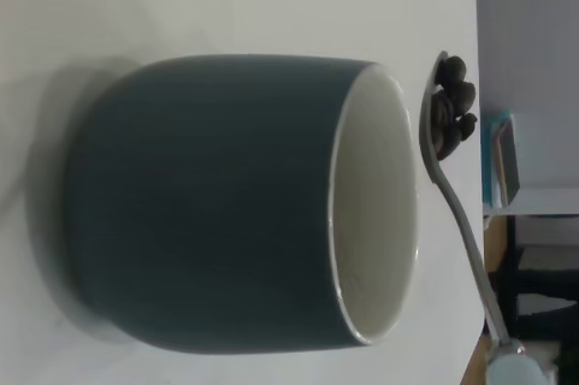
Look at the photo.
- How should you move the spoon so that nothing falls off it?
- Slowly, keeping it level.
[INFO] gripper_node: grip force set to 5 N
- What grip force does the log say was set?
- 5 N
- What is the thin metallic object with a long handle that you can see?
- A spoon.
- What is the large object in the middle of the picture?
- It is a dark blue-grey cup with a white inside.
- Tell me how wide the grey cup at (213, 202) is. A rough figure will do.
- 0.12 meters
